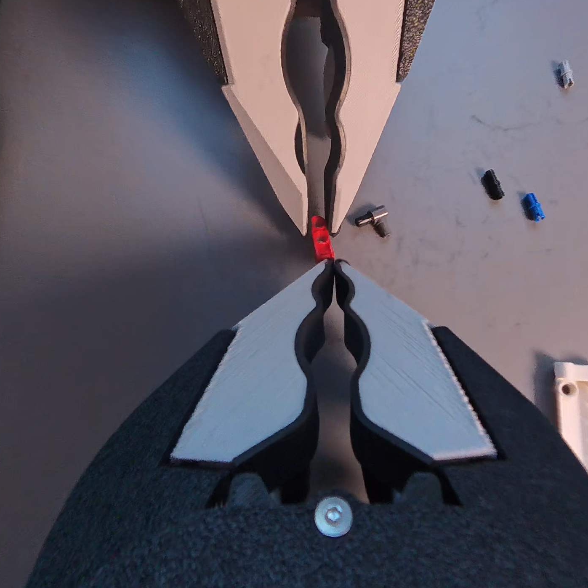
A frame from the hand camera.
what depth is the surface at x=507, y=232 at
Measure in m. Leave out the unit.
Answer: 0.16
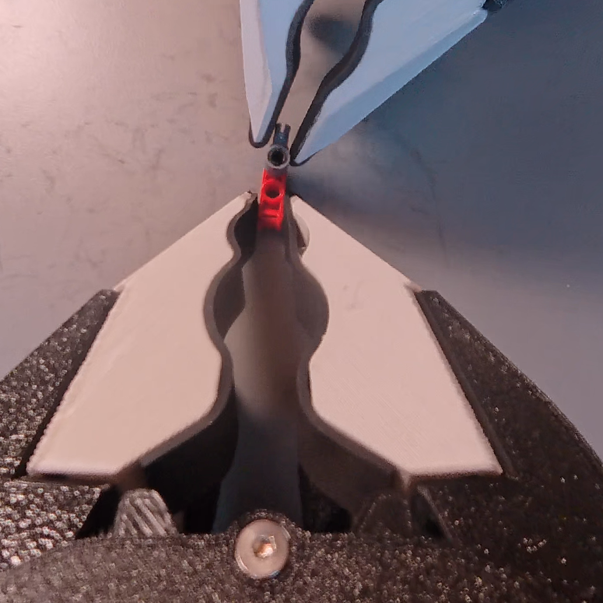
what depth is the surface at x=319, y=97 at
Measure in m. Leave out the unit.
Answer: 0.12
